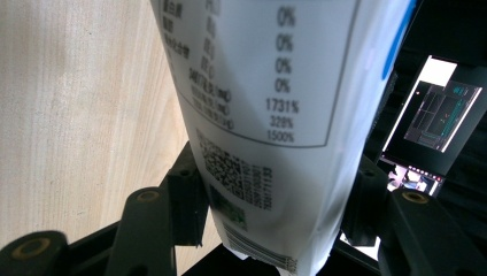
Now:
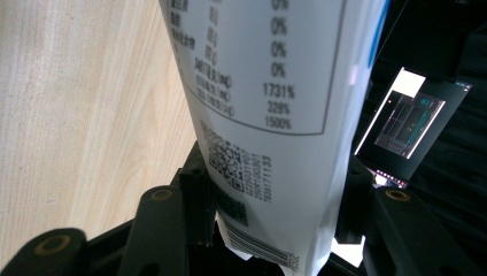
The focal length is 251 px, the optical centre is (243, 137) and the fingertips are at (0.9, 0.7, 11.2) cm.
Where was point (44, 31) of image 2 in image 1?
[65, 48]
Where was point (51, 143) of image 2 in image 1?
[77, 156]
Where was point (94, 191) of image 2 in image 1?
[121, 202]
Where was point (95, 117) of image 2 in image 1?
[118, 129]
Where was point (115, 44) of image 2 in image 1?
[132, 55]
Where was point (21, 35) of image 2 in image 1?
[44, 54]
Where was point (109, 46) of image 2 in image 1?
[127, 58]
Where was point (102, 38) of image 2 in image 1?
[120, 50]
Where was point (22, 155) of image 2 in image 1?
[52, 170]
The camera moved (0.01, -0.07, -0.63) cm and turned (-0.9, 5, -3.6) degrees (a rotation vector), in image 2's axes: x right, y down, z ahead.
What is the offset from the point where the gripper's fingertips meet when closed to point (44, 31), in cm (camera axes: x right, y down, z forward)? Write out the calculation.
In image 1: (65, 48)
Lens distortion: small, but there's too little parallax to triangulate reliably
Estimated depth ≈ 14.4 cm
Right of the camera ≈ -11.6 cm
Down from the camera ≈ -6.2 cm
Offset = (right, down, depth) − fingertips = (-11.6, -6.2, 14.4) − (0.9, 0.7, 11.2) = (-12.5, -6.9, 3.2) cm
Would the fingertips close on that exact spot? no
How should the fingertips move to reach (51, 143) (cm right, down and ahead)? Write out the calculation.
In image 1: (77, 156)
Lens distortion: small
Without the rotation = (77, 156) rotated by (0.9, -5, 3.6) degrees = (43, 141)
Disparity in x = 43 − 51 = -8 px, too small to triangulate
Estimated depth ≈ 17.7 cm
Right of the camera ≈ -13.7 cm
Down from the camera ≈ 0.4 cm
Offset = (right, down, depth) − fingertips = (-13.7, 0.4, 17.7) − (0.9, 0.7, 11.2) = (-14.6, -0.3, 6.5) cm
Would the fingertips close on that exact spot? no
